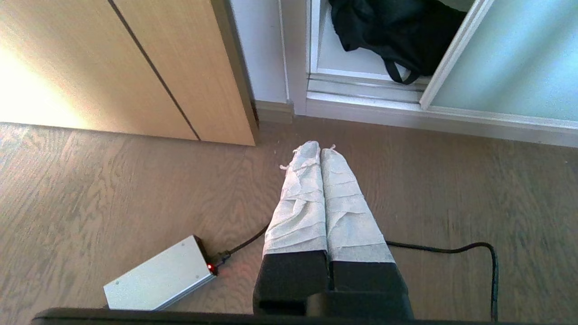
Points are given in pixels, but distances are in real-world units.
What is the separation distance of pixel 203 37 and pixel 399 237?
0.598 metres

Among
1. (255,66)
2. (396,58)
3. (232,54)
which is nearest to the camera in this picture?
(232,54)

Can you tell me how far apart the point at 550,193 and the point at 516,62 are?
365mm

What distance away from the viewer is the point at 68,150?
83.6 centimetres

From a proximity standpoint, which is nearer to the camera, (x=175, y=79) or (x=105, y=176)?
(x=175, y=79)

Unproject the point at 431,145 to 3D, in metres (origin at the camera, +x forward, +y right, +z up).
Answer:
(0.799, 0.391, 0.057)

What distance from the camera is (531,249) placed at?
0.676m

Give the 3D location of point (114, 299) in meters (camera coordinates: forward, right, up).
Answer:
(0.618, -0.372, -0.284)

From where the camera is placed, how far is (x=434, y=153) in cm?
78.9

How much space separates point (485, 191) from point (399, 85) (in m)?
0.352

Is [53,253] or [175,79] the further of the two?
[53,253]

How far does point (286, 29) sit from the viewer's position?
0.585m

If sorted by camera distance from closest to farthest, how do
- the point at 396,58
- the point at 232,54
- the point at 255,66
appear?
1. the point at 232,54
2. the point at 255,66
3. the point at 396,58

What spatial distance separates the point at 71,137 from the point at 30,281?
39.4 cm

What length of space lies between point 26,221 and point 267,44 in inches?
30.20

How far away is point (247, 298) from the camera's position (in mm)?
654

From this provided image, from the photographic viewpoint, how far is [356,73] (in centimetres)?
82.3

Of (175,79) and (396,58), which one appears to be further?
(396,58)

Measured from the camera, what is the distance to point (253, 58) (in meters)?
0.655

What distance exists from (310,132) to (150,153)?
45.5 centimetres

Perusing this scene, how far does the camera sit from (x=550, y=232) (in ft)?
2.264

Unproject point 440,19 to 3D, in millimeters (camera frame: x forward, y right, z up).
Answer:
(772, 403, 390)

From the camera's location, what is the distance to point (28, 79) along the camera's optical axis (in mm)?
641
